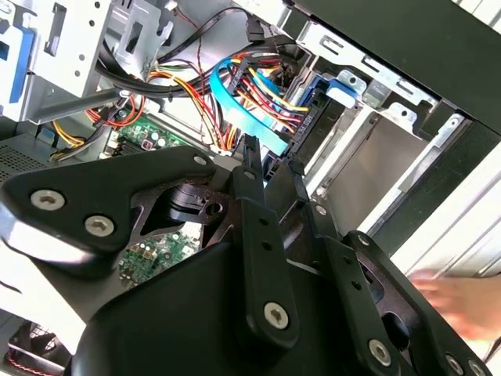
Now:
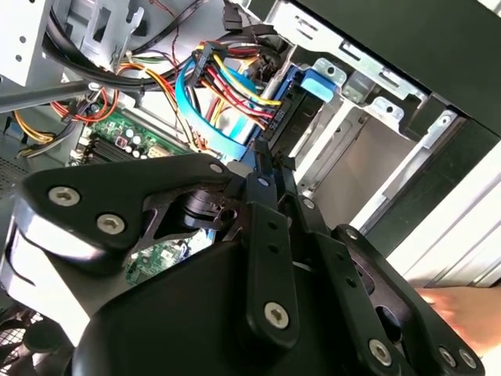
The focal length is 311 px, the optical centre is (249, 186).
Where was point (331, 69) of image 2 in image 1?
[353, 79]
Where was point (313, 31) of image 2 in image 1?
[339, 48]
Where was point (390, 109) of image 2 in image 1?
[404, 113]
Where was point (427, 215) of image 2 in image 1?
[439, 206]
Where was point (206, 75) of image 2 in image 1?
[241, 85]
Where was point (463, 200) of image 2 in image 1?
[469, 195]
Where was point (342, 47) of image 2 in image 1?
[364, 61]
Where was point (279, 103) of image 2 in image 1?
[307, 109]
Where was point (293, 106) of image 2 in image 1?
[319, 111]
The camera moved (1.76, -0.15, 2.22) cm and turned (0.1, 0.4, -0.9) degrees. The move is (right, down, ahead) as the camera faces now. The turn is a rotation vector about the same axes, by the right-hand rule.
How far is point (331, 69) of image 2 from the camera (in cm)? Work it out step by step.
In image 1: (353, 79)
Lens distortion: small
Without the rotation = (353, 79) rotated by (-0.1, -0.4, 0.9) degrees = (352, 81)
Parallax in x = 352 − 331 = 21 px
Pixels from centre = 352 − 249 = 103 px
Depth = (focal length × move right − pixels from centre × move ahead) / parallax = (311 × 1.76 − 103 × 2.22) / 21 = (547.36 − 228.66) / 21 = 318.7 / 21 = 15.2 cm
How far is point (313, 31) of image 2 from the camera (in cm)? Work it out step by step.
In image 1: (339, 48)
Lens distortion: small
Without the rotation = (339, 48) rotated by (-0.1, -0.4, 0.9) degrees = (339, 50)
Parallax in x = 339 − 313 = 26 px
Pixels from centre = 339 − 249 = 90 px
Depth = (focal length × move right − pixels from centre × move ahead) / parallax = (311 × 1.76 − 90 × 2.22) / 26 = (547.36 − 199.8) / 26 = 347.56 / 26 = 13.4 cm
